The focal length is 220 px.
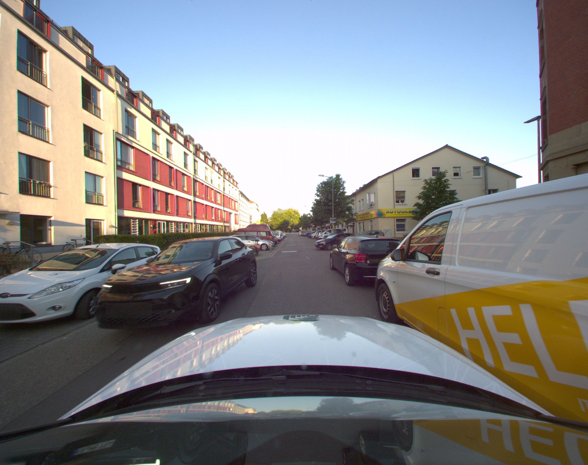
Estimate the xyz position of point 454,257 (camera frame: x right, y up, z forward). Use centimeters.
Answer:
(154, -25, 218)

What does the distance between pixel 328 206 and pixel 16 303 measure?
28.8 meters

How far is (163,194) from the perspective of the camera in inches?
1049

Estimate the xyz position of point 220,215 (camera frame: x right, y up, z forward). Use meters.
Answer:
(-16.64, 3.41, 47.07)

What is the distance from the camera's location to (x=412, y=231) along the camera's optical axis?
10.1ft

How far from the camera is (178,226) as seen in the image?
3015 centimetres

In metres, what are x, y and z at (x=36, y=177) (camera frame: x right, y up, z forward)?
(-16.11, 3.26, 13.56)

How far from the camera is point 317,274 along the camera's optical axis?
790 centimetres

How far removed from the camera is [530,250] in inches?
58.1

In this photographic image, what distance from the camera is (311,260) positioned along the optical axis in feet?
39.2

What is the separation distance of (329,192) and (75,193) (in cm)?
2580

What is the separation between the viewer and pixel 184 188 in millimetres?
32011

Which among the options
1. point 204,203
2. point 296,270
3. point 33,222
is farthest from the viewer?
point 204,203

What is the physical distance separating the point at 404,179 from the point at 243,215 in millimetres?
53307

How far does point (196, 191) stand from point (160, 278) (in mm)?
36331

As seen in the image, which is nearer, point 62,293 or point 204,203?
point 62,293

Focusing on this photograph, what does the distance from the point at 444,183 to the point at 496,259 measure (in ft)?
104

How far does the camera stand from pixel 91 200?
17.1 m

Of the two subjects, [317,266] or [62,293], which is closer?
[62,293]

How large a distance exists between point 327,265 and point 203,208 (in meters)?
34.1

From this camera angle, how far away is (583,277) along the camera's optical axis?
3.91 feet

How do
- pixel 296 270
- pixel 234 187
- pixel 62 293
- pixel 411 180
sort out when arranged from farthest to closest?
pixel 234 187, pixel 411 180, pixel 296 270, pixel 62 293
